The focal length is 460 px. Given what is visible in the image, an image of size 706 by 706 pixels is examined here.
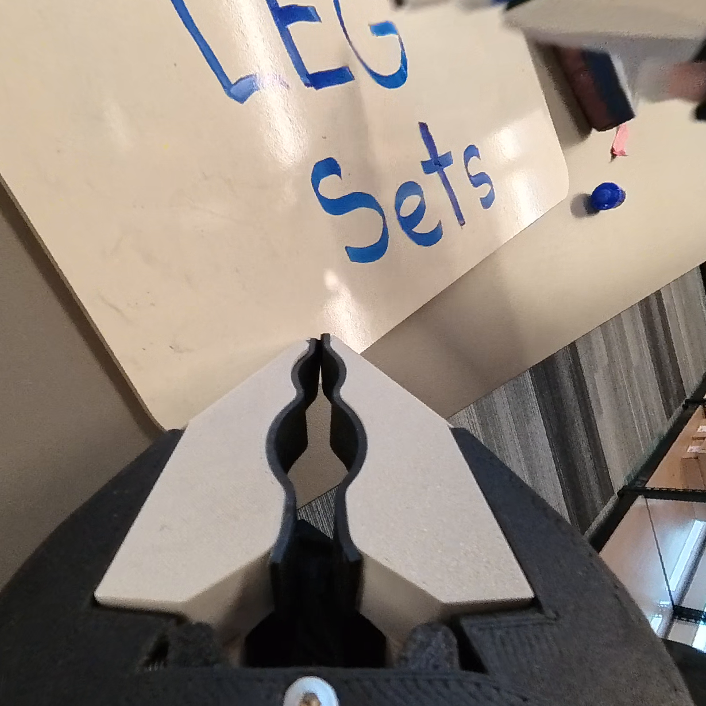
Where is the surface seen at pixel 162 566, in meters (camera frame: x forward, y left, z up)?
(0.065, 0.029, -0.032)

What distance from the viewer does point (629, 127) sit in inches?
17.62

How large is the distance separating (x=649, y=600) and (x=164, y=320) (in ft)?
8.297

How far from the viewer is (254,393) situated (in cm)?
10.5

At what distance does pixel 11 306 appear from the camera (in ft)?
0.334

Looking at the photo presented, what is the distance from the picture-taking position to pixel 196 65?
146mm

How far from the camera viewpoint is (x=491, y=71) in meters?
0.279

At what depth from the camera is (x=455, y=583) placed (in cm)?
6.5

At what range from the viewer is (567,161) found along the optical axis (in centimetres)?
34.0

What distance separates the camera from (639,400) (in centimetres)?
253.9

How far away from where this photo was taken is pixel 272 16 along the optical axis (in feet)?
0.560

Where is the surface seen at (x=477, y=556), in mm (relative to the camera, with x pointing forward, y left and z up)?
(69, -18, -31)

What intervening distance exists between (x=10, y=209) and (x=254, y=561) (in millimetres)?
100

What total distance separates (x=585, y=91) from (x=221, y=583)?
411 mm

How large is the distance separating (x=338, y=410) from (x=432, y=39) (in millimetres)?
219

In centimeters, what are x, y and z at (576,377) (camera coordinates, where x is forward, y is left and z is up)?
(209.0, -96.2, -12.1)

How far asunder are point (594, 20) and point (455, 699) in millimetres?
202
